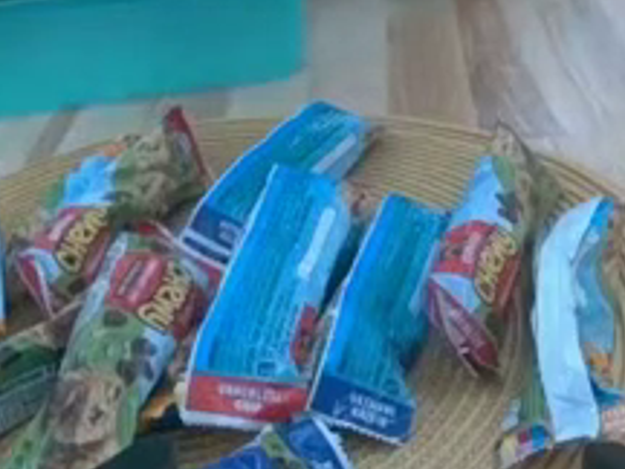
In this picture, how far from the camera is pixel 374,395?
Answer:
27.6 cm.
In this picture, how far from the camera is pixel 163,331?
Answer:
29.0 cm.
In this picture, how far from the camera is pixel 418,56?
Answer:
55.0 cm.
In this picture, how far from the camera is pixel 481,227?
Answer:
31.0 cm.
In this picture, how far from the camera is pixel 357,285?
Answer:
30.5 cm.
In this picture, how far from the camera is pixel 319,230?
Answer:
32.4 cm.
